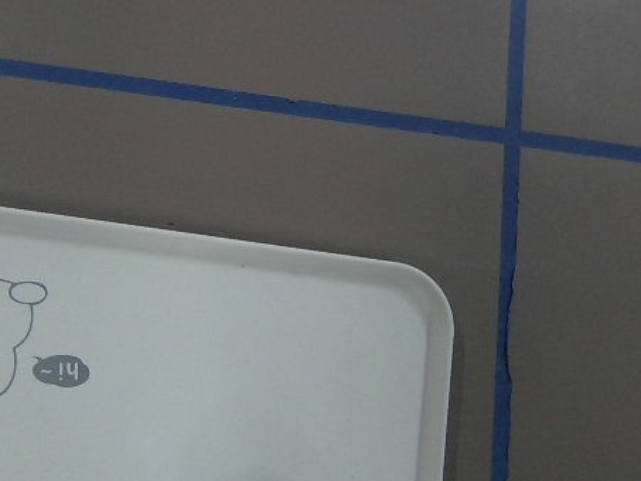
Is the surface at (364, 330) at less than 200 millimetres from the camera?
no
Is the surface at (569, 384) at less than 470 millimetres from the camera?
yes
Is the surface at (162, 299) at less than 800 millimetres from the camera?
yes
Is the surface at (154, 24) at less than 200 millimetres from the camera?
no
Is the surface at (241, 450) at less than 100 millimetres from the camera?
no
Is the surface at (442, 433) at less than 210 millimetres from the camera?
no
